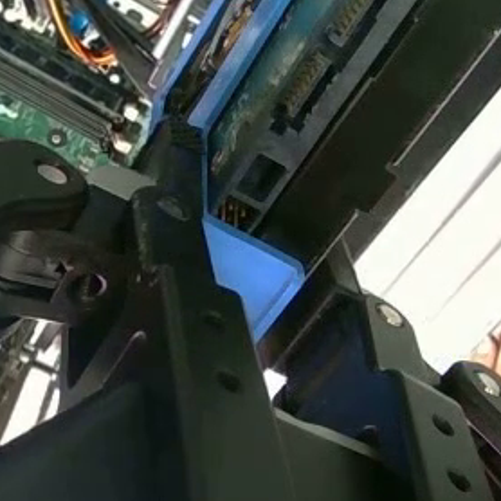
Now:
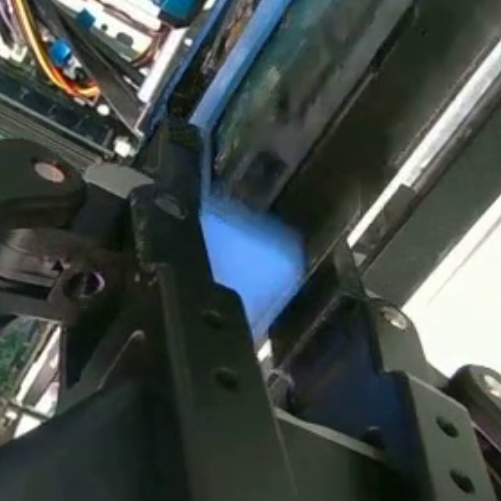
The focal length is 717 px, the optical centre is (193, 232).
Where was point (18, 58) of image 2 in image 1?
[40, 29]
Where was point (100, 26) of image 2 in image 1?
[112, 2]
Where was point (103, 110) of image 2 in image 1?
[114, 79]
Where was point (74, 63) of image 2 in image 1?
[90, 35]
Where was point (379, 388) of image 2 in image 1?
on the gripper
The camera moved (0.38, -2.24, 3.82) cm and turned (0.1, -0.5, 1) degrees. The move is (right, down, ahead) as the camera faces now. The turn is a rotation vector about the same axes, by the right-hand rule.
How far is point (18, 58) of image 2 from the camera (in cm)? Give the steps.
Match in image 1: (40, 29)
Lens distortion: small
With the camera's turn undone = (40, 29) rotated by (-0.1, 0.5, -1) degrees = (43, 33)
Disparity in x = 43 - 18 = 25 px
Pixels from centre = 43 - 193 = -150 px
Depth = (focal length * move right - pixels from centre * move ahead) / disparity = (717 * 0.38 - (-150) * 3.82) / 25 = (272.46 - (-573)) / 25 = 845.46 / 25 = 33.8 cm
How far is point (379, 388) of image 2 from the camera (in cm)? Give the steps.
Match in image 1: it moves with the camera, so can't triangulate
Depth: about 10.7 cm
